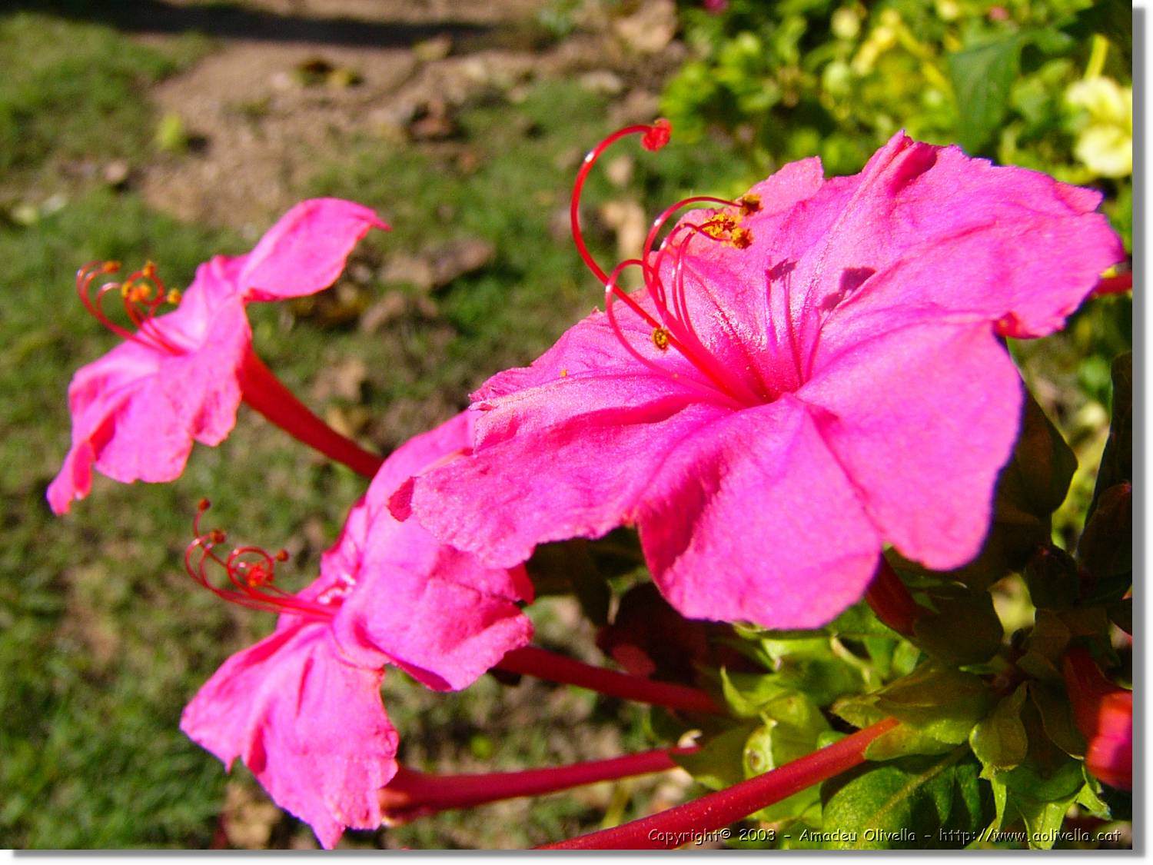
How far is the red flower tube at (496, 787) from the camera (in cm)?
13.0
